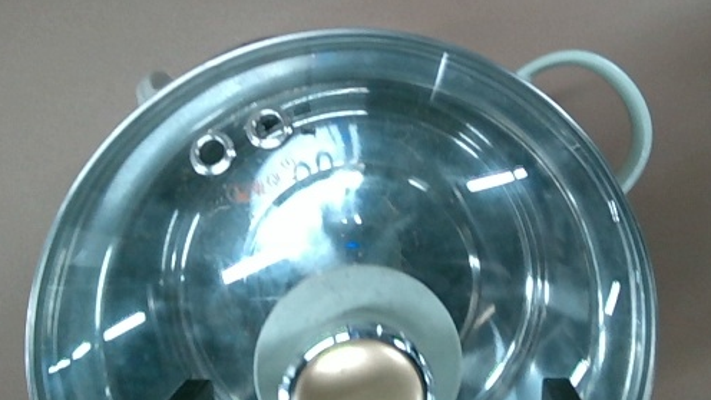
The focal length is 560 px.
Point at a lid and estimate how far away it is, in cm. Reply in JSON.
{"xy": [354, 228], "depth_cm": 21.8}
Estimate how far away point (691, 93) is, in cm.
37.0
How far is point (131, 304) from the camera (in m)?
0.22
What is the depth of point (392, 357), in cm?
16.1
